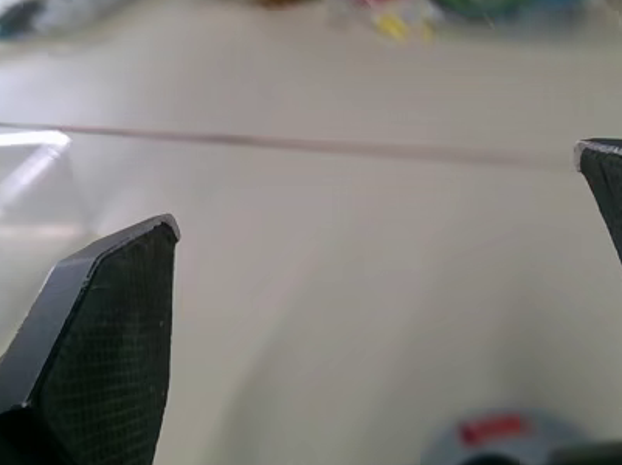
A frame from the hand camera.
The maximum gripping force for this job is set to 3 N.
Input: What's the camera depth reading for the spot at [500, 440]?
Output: 15.4 centimeters
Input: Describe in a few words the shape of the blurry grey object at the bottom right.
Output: Round, with a curved edge
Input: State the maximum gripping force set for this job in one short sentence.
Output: The maximum gripping force is set to 3 N.
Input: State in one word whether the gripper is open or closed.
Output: Open
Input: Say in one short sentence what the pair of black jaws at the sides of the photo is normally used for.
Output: They are normally used for grasping and holding objects.
